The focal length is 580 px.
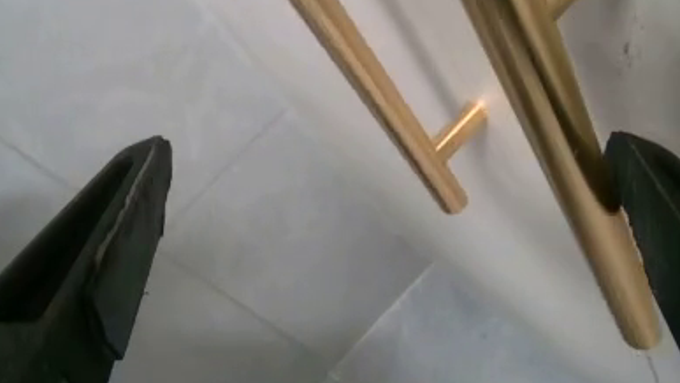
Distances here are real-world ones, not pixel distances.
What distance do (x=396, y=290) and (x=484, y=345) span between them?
5.97 inches

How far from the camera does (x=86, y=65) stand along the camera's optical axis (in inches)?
18.76

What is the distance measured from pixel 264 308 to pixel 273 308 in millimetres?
13

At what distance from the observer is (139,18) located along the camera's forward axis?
475mm

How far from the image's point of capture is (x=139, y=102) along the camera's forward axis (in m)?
0.513

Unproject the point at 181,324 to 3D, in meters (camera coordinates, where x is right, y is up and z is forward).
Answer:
(-0.185, -0.155, 0.687)

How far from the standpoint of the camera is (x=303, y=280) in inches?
29.46

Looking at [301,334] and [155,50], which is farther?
[301,334]

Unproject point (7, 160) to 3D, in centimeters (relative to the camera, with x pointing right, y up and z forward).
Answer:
(-28.9, 2.7, 50.4)

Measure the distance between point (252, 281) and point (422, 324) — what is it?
25.5 cm

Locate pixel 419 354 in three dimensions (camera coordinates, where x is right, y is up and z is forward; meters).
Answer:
(0.107, -0.219, 0.791)

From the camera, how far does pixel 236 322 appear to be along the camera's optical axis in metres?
0.727

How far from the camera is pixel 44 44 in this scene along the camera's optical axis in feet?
1.481

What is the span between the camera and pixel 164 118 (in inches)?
20.85

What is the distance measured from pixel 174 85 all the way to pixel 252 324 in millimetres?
345

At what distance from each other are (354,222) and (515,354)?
0.256 metres

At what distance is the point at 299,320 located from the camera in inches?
30.83

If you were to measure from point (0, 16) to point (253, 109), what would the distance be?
9.05 inches

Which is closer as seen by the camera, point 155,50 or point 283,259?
point 155,50

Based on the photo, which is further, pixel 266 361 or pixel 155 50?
pixel 266 361

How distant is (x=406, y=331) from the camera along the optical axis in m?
0.819
